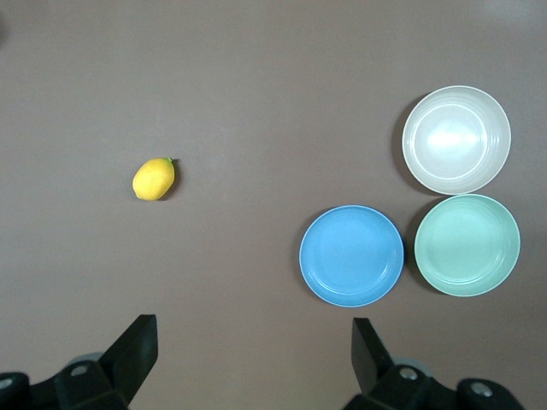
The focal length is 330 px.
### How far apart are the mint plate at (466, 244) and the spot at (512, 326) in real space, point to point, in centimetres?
19.6 cm

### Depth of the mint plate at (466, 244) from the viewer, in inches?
25.0 in

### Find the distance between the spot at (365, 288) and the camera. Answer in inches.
25.5 in

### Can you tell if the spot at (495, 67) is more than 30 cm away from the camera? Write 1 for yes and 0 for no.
1

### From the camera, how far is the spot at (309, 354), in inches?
26.5 in

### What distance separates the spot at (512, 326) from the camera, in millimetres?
653 mm

